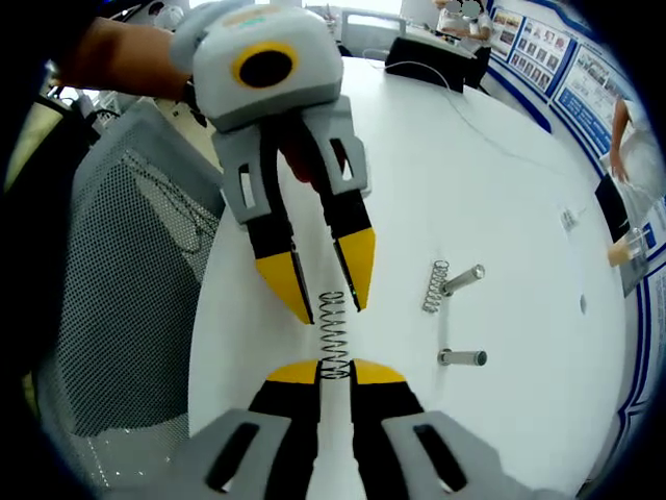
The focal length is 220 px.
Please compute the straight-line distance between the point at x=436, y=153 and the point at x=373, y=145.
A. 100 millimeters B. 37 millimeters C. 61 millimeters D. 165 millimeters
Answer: A. 100 millimeters
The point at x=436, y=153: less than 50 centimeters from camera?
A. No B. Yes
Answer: B. Yes
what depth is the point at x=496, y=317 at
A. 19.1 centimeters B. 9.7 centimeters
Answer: A. 19.1 centimeters
